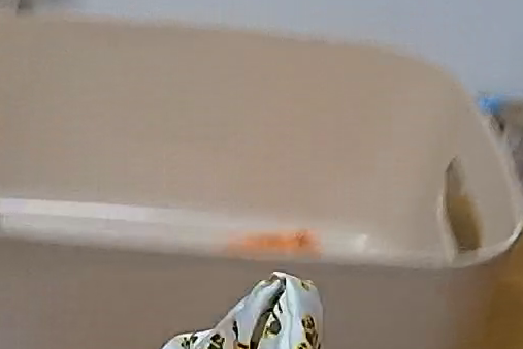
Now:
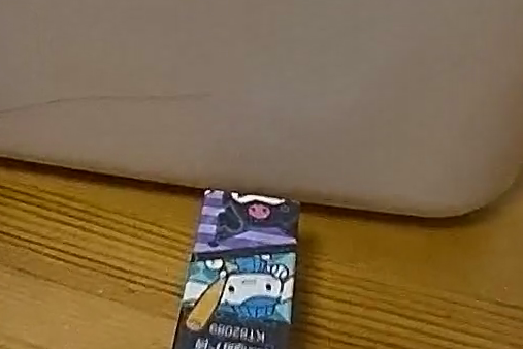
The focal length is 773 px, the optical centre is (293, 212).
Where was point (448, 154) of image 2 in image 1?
out of view
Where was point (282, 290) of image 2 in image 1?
out of view
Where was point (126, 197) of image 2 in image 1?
out of view
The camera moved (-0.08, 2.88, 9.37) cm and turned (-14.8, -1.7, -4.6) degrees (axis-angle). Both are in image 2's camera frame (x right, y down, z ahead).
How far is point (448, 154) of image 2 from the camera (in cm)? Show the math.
In image 1: out of view, so can't triangulate
Estimated depth ≈ 19.3 cm
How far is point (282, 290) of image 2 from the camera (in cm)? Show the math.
In image 1: out of view, so can't triangulate
Estimated depth ≈ 16.9 cm
